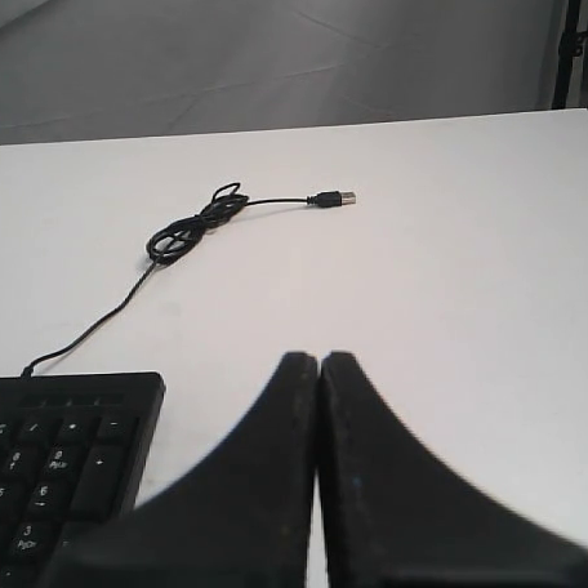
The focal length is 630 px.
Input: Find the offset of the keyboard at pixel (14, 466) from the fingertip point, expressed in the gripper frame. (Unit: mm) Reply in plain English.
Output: That's 139mm left, 127mm down and 150mm forward.
